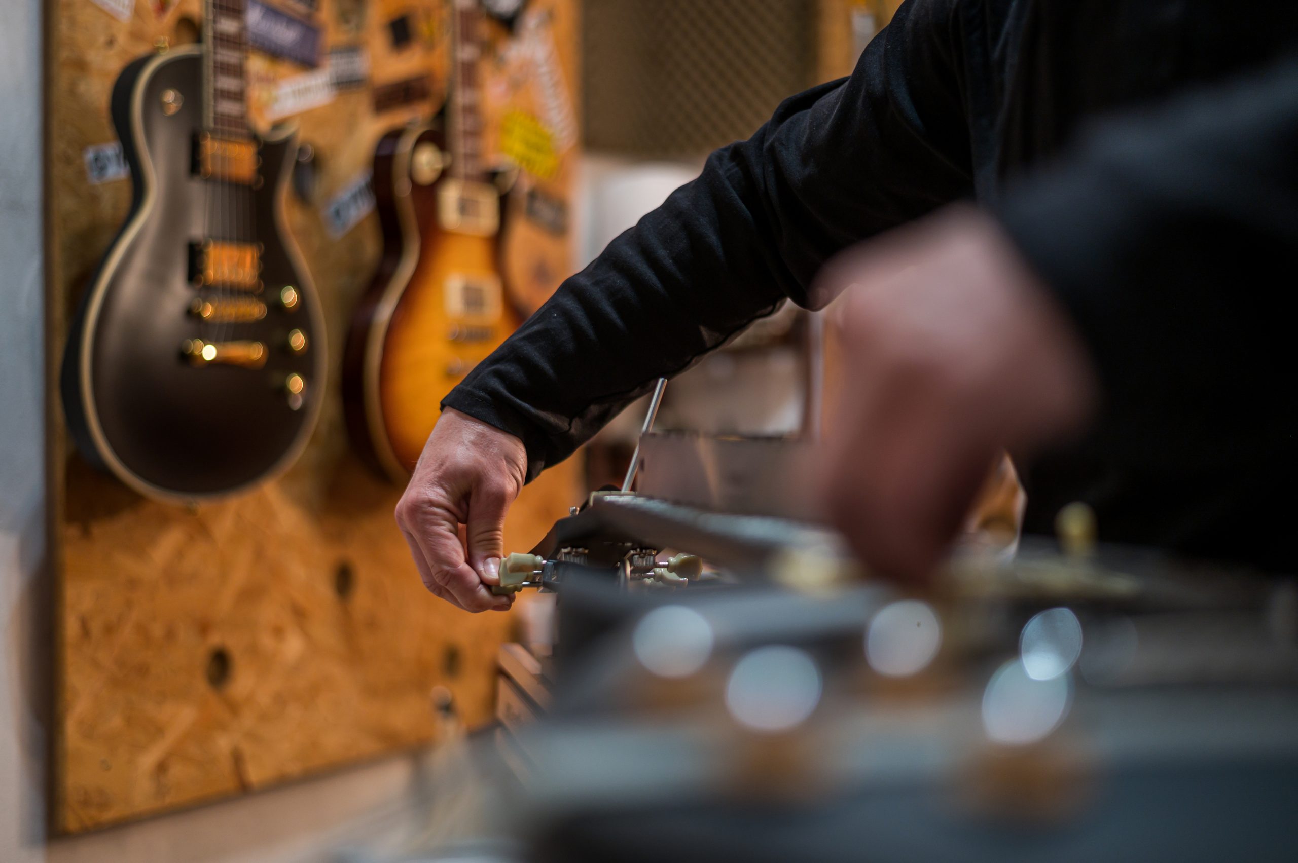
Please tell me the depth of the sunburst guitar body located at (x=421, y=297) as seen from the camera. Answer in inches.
~62.7 in

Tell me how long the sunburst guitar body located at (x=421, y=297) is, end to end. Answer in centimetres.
~43.0 cm

